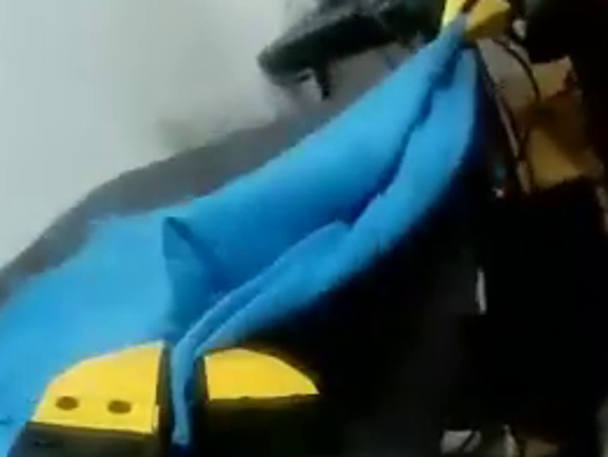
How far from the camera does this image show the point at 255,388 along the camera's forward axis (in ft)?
0.296

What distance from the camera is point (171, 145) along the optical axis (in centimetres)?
106.6

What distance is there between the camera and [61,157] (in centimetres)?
82.1

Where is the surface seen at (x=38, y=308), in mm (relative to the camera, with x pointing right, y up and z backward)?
(-235, -83, -401)

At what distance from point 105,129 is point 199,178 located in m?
0.400

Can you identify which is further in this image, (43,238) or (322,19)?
(322,19)

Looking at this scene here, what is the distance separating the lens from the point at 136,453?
0.231 ft

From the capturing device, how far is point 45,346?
366 mm

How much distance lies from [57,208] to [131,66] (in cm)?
37.8

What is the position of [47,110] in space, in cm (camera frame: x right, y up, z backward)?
(-46.8, 20.9, -79.9)

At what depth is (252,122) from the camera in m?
1.338

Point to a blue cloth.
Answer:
(308, 229)

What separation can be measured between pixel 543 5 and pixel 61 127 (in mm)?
819

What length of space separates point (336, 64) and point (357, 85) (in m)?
0.091

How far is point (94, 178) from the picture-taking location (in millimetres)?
882

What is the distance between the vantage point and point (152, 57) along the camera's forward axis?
1040mm

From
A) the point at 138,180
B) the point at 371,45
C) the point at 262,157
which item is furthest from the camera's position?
the point at 371,45

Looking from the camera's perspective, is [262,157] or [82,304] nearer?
[82,304]
